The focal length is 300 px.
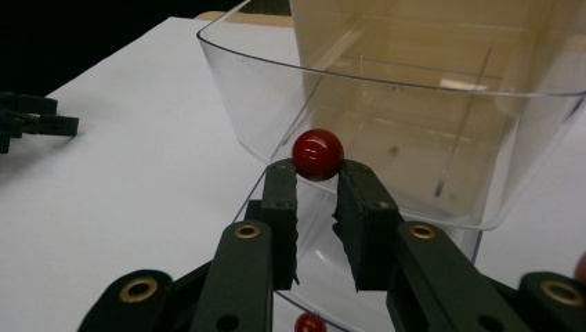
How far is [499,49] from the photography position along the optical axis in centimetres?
24.2

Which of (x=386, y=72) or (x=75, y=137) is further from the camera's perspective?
(x=75, y=137)

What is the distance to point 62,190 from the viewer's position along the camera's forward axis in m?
0.317

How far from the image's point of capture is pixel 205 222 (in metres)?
0.259

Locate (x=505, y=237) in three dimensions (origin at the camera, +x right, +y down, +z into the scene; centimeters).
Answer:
(14.8, 5.0, 20.8)

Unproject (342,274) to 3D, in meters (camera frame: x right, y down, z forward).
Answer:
(0.035, 0.076, 0.209)

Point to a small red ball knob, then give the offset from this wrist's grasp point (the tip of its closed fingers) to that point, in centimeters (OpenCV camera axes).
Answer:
[317,152], offset (-0.1, -1.1, -1.1)

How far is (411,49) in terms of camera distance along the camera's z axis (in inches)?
10.69

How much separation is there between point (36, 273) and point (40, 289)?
0.020 metres

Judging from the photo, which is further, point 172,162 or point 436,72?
point 172,162

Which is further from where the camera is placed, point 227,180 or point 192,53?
point 192,53

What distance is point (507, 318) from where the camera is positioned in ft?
0.156

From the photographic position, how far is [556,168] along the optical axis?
0.238 m

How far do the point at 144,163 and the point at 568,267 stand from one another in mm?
367

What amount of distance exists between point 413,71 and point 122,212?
0.993ft

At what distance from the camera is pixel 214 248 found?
240 mm

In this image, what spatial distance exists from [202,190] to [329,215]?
4.86 inches

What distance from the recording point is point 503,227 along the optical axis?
21.3cm

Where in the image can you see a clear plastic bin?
(386, 104)
